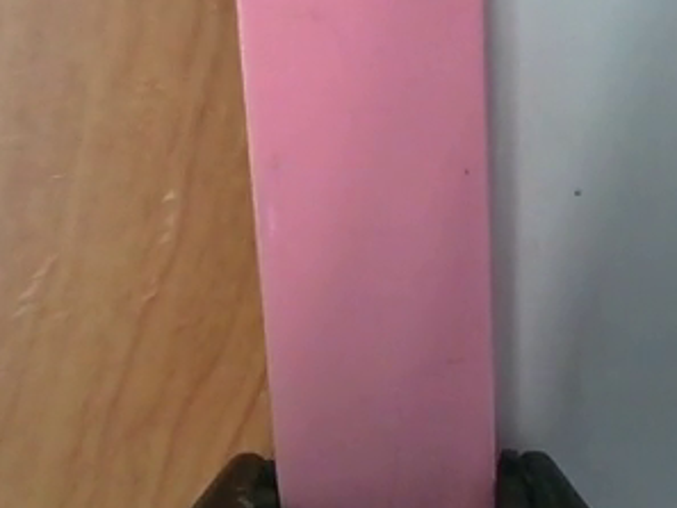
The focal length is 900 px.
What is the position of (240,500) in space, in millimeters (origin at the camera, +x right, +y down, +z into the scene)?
(-9, 22, 81)

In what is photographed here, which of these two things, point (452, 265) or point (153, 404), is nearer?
point (452, 265)

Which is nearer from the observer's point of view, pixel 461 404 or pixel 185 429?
pixel 461 404

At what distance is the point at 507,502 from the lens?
0.083 metres

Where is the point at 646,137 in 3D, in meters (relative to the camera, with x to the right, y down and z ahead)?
(0.038, -0.015, 0.109)

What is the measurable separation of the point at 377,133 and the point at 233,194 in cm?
3.1

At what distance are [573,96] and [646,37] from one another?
0.039 feet

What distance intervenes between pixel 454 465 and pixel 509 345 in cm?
2.6

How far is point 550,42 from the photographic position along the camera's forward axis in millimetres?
105

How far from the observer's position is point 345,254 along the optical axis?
3.49 inches

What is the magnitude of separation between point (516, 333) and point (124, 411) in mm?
52

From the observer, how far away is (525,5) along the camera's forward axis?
4.12 inches

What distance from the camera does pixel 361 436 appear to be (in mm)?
88

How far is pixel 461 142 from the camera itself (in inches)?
3.51

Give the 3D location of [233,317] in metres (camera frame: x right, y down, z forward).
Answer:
(-0.014, 0.008, 0.118)

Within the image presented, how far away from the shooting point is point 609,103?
10.8cm

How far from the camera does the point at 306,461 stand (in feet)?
0.286

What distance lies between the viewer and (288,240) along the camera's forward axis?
0.088 metres

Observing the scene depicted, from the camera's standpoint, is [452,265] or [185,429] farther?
[185,429]

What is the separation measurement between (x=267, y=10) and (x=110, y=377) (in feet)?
0.193
